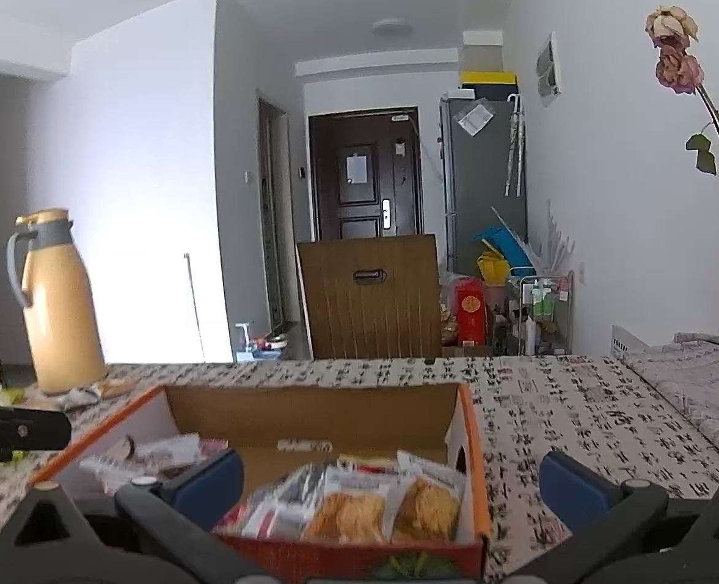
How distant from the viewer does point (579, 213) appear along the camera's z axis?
1.83 metres

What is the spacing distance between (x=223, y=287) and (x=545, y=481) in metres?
2.94

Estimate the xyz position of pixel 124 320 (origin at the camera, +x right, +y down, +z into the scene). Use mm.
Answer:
(-1730, 166, 3026)

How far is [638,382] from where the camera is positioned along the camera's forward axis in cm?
53.8

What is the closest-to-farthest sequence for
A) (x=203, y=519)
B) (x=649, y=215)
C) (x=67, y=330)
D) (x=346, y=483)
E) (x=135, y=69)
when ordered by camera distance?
(x=203, y=519)
(x=346, y=483)
(x=67, y=330)
(x=649, y=215)
(x=135, y=69)

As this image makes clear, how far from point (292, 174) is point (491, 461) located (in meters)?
4.17

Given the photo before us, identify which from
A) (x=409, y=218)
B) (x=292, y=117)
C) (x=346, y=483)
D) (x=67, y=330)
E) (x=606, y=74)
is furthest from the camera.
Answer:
(x=409, y=218)

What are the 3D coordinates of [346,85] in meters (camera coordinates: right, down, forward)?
(-0.176, -2.256, 4.588)

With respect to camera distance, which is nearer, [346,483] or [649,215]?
[346,483]

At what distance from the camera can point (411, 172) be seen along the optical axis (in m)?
4.73

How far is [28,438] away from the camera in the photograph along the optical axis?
158 millimetres

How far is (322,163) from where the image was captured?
190.79 inches

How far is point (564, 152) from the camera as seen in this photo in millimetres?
1970

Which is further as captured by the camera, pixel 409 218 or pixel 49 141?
pixel 409 218

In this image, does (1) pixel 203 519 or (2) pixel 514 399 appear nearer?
(1) pixel 203 519

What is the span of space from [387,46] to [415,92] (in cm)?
66.3

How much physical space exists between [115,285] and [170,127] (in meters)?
1.18

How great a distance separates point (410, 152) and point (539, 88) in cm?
253.4

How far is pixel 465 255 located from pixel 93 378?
2.70m

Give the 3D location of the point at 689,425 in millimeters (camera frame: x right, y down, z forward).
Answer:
(371, 141, 397)

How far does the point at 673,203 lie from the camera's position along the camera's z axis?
3.215ft

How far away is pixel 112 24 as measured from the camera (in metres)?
2.67

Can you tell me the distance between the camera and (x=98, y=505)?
0.238 feet
